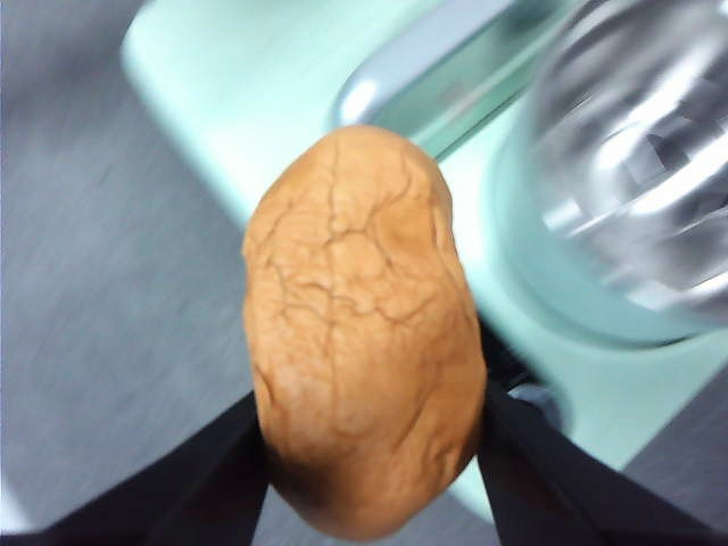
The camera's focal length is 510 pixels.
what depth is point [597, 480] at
7.7 centimeters

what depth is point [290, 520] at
30.4 centimeters

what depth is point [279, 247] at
10.2 centimeters

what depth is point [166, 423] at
31.9 centimeters

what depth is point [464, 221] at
28.7 centimeters

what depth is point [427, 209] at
10.9 centimeters

